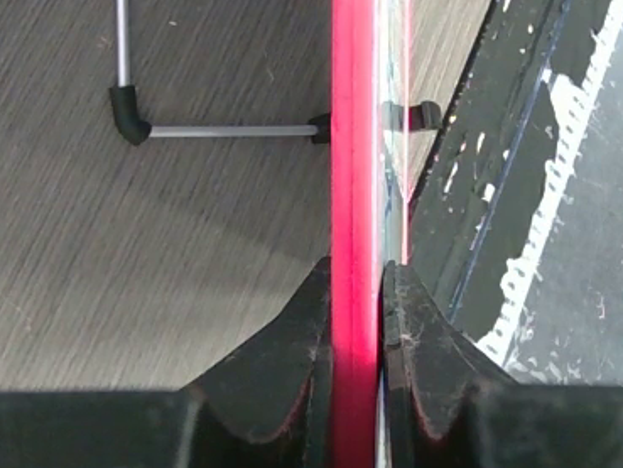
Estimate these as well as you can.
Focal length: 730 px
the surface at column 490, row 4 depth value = 44.7 centimeters
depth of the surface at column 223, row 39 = 34.1 centimeters
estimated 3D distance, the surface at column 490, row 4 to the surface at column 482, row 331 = 21.1 centimeters
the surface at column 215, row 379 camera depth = 8.6 centimeters
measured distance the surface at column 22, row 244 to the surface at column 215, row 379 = 24.0 centimeters
